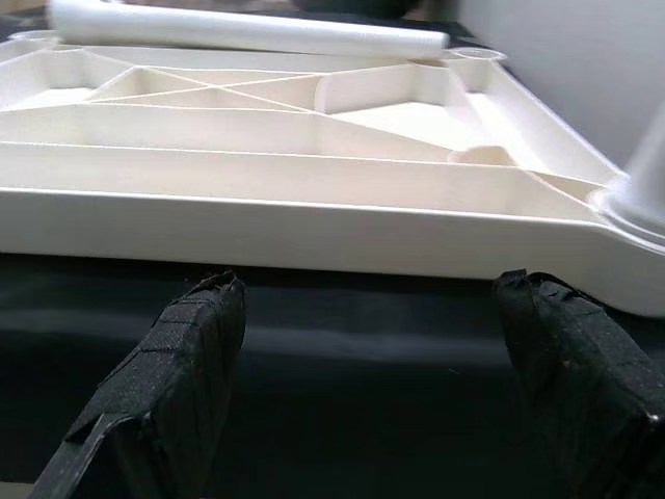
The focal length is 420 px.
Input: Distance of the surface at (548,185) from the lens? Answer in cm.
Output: The camera is 18.5 cm from the surface at (548,185).
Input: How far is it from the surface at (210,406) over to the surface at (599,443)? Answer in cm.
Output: Around 6.6 cm, point to point.
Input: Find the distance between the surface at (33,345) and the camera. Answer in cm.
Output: Close to 15.6 cm.
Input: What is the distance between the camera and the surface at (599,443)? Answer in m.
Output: The camera is 0.066 m from the surface at (599,443).
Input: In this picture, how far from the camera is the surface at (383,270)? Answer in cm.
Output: I'd estimate 17.8 cm.
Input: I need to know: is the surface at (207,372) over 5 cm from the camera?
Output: Yes
